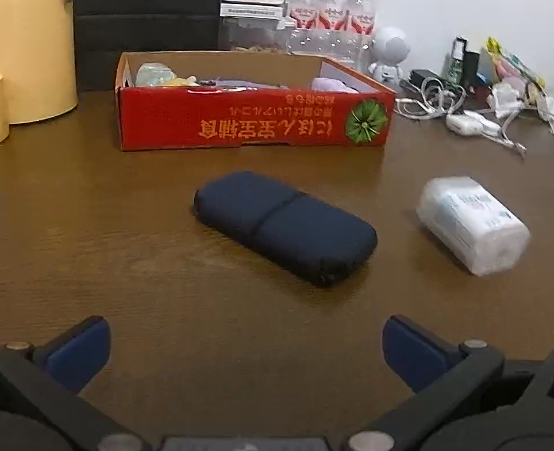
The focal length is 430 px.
How far is the desk near column 20, row 244 from me, looking through this camera? Give it in cm.
28.4
What's the camera's distance to point column 387, row 250? Give it in cm.
33.5
Judging by depth only, is point column 82, row 312 nearer to the viewer than point column 200, row 234?
yes
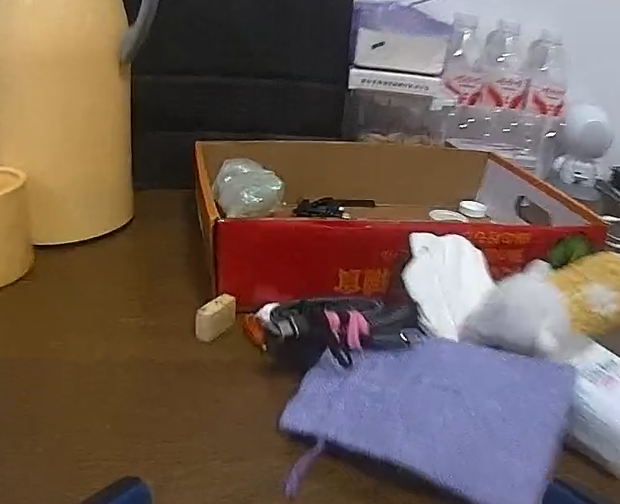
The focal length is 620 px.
How far is the purple pouch near column 435, row 416 from me, looking through this camera? Give it in cm.
29.5
What's the camera's distance to the white cloth near column 448, row 280? Give it in cm.
39.0
Judging by depth only, is point column 464, row 224 nearer to the viewer than the black paper bag near column 242, row 37?
yes
